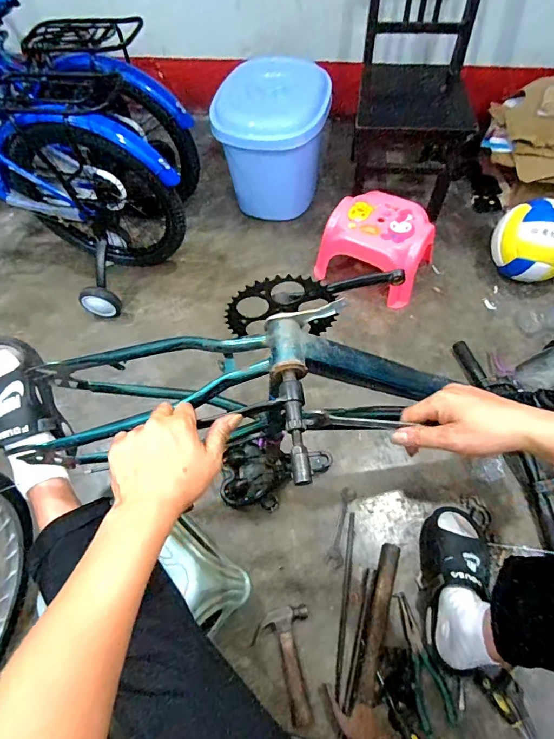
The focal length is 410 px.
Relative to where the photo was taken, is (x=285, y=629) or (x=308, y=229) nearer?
(x=285, y=629)

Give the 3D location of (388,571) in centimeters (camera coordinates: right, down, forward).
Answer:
(21.8, 39.3, 80.7)

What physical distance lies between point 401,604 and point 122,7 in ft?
6.355

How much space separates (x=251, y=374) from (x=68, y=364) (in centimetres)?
29.4

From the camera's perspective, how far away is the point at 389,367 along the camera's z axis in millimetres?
564

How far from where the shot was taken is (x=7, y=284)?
4.169 ft

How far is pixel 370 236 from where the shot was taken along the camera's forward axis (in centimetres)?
106.0

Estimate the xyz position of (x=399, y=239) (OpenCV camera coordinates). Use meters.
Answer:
(0.307, -0.324, 1.038)

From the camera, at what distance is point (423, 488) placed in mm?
901

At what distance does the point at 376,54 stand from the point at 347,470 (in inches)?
52.90

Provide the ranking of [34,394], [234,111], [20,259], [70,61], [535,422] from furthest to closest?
[20,259], [234,111], [70,61], [34,394], [535,422]

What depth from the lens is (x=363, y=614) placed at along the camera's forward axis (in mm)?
778

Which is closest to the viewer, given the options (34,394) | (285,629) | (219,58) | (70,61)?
(34,394)

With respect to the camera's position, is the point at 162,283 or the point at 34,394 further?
the point at 162,283

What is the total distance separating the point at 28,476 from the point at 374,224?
0.938m

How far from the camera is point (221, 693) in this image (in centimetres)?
54.3

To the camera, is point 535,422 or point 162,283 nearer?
point 535,422

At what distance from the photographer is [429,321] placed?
116.0cm

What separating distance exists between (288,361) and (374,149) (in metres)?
1.249

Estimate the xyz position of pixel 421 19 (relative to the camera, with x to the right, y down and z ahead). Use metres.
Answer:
(0.379, -0.917, 1.085)

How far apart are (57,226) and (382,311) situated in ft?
3.053

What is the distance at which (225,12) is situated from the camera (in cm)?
137.1

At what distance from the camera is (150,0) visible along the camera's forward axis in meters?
1.384
